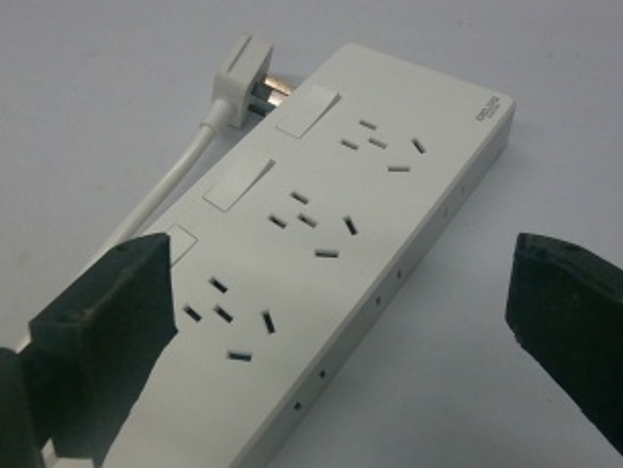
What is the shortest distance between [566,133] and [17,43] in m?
0.358

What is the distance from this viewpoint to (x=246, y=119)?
8.98 inches

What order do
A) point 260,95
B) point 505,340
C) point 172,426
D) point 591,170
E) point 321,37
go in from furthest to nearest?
point 321,37 > point 260,95 > point 591,170 > point 505,340 > point 172,426

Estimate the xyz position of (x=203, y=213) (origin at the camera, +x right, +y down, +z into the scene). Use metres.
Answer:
(-0.041, -0.008, 0.169)

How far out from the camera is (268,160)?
0.175 m

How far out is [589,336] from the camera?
0.252 ft

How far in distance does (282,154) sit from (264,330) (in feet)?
0.240

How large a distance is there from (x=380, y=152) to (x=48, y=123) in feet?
0.666

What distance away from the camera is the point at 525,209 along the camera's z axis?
177mm

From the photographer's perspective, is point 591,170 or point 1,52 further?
point 1,52

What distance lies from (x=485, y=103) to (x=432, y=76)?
27 millimetres

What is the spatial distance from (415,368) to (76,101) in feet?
0.803

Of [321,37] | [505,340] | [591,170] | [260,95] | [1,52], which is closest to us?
[505,340]

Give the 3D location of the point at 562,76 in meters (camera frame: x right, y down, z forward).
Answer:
(0.119, -0.075, 0.211)

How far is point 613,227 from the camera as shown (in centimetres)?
16.7

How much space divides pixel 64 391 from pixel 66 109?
245 mm

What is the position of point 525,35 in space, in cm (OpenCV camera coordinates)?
(11.1, -10.2, 23.0)

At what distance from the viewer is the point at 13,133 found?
0.840 feet

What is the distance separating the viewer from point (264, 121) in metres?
0.190

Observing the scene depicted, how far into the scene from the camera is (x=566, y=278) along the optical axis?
8.0 centimetres

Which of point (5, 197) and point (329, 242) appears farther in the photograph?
point (5, 197)

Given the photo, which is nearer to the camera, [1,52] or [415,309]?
[415,309]

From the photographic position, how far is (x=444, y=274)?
0.168 meters
